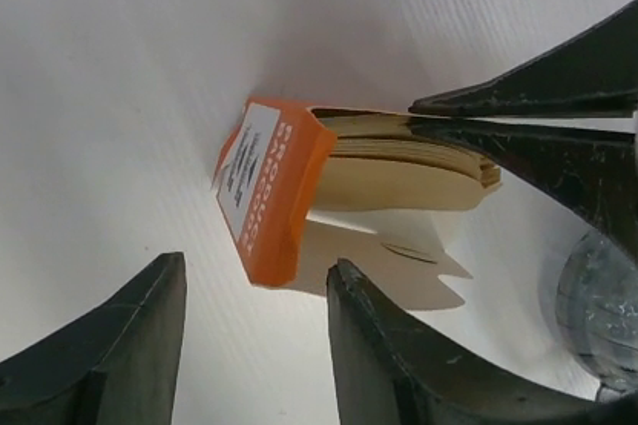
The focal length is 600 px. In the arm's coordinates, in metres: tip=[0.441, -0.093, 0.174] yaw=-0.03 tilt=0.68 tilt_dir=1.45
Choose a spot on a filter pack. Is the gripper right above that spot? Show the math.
Filter pack: at (270, 192)
Spot straight below the gripper: (247, 238)
Offset right in the image ~ 0.008 m
Offset up in the image ~ 0.013 m
Image right, in the arm's axes = (cos(yaw), sin(yaw)) = (cos(-0.03), sin(-0.03)) = (1.000, -0.030)
Image up, in the arm's axes = (-sin(yaw), cos(yaw)) = (0.030, 1.000)
Move = offset right * image right + offset up * image up = 0.008 * (1.000, -0.030) + 0.013 * (0.030, 1.000) = (0.008, 0.013) m
New position = tip + move = (0.441, -0.093) + (0.008, 0.013) = (0.449, -0.080) m
Distance to move = sqrt(0.008**2 + 0.013**2) = 0.015 m
Lined up (within 0.02 m)? 0.015 < 0.02, so yes
